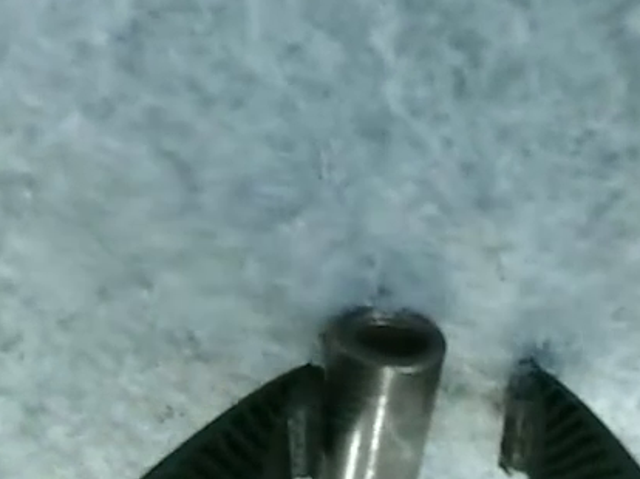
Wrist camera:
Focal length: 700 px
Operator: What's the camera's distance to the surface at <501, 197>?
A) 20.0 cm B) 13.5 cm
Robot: B) 13.5 cm
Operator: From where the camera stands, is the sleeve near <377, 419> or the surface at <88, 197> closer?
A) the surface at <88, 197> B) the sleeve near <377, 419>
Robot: B) the sleeve near <377, 419>
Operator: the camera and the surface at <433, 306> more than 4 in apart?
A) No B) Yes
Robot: B) Yes
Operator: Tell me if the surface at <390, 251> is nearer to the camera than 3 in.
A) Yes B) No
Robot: B) No
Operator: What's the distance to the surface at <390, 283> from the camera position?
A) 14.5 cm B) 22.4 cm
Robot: A) 14.5 cm
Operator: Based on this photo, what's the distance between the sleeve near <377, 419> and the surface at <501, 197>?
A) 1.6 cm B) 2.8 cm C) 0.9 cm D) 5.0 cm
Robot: D) 5.0 cm
